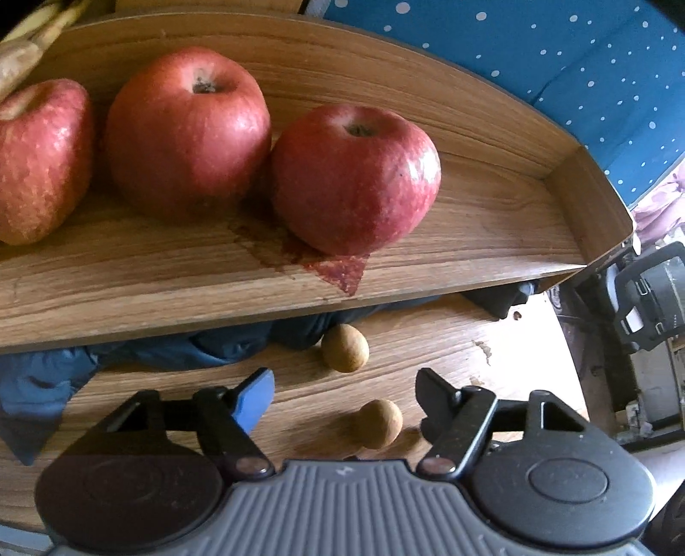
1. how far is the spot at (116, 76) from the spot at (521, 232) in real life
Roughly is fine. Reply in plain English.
Straight line: 26cm.
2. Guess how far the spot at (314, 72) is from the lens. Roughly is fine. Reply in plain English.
Looks like 12cm.
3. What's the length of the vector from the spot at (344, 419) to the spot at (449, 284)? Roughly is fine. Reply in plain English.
It's about 10cm.
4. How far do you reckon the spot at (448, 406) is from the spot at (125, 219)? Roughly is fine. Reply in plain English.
Estimated: 14cm.
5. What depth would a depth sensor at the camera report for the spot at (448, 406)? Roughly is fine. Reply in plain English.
Around 11cm.
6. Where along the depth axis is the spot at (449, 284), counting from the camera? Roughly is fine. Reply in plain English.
It's about 16cm away.
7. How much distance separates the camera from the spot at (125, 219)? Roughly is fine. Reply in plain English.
Roughly 10cm.
